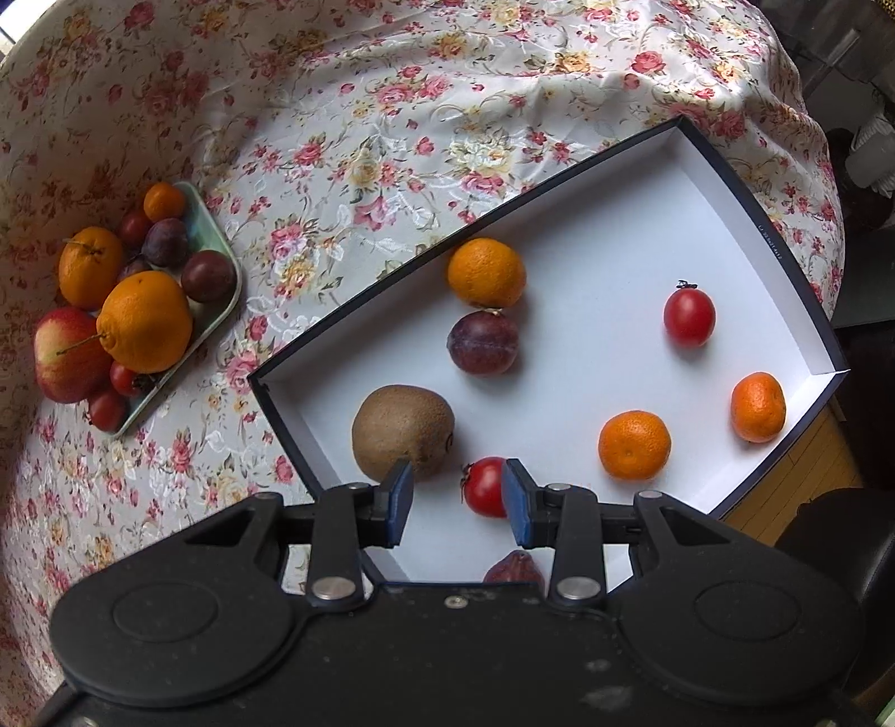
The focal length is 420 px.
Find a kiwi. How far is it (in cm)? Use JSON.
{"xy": [402, 420], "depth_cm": 19.5}
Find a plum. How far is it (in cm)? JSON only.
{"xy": [483, 341], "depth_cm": 21.0}
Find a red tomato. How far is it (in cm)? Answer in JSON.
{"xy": [483, 498], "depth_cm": 20.8}
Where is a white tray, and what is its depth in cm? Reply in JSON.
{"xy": [654, 210], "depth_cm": 24.6}
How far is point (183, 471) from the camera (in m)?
0.241
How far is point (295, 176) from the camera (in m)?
0.265
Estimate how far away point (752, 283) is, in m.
0.239
